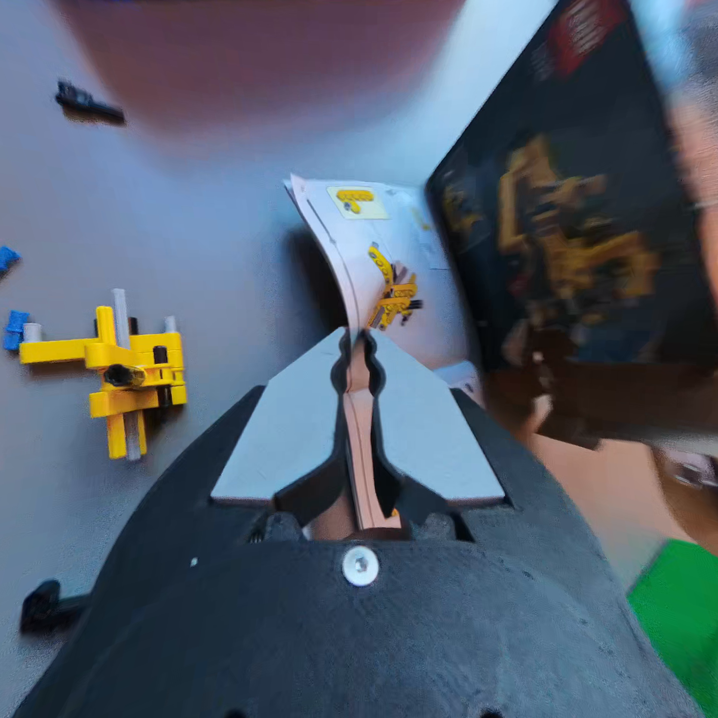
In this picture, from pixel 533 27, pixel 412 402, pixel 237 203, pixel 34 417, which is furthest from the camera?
pixel 533 27

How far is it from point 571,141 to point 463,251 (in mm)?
81

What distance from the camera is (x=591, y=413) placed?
151 millimetres

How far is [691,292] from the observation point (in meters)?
0.10

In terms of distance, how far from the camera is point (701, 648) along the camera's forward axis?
18.9cm

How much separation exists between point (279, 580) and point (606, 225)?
155 mm

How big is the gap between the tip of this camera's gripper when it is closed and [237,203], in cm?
9.5

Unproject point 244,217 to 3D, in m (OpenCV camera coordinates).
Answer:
(-0.062, -0.076, 0.162)

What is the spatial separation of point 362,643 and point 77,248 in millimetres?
179

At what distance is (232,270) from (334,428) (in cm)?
11.6

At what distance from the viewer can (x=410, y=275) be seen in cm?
17.6

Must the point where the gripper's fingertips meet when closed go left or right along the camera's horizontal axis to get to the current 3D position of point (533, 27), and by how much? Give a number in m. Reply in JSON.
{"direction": "right", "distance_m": 0.156}

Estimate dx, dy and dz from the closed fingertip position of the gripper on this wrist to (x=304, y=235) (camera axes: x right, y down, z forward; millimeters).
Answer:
(-31, -57, 20)

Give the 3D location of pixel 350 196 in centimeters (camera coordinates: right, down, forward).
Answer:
(-0.5, -9.0, 16.7)

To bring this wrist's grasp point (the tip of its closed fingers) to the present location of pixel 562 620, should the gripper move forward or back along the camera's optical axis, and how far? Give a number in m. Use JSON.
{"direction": "back", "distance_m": 0.109}

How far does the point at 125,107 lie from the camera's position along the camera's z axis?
0.15m

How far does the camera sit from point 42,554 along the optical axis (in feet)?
0.39

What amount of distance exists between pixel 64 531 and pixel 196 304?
108 millimetres

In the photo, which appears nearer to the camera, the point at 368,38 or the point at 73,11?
the point at 73,11

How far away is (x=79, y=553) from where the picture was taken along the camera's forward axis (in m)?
0.12

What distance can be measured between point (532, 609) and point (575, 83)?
0.540 feet

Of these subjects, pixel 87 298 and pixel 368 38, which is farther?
pixel 368 38

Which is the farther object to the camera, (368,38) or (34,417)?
(368,38)

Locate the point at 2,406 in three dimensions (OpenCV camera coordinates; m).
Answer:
(-0.142, 0.019, 0.120)

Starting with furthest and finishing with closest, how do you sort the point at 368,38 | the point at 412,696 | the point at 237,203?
the point at 368,38
the point at 237,203
the point at 412,696

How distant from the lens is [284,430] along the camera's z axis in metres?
0.08

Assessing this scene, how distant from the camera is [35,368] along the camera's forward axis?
0.12 meters
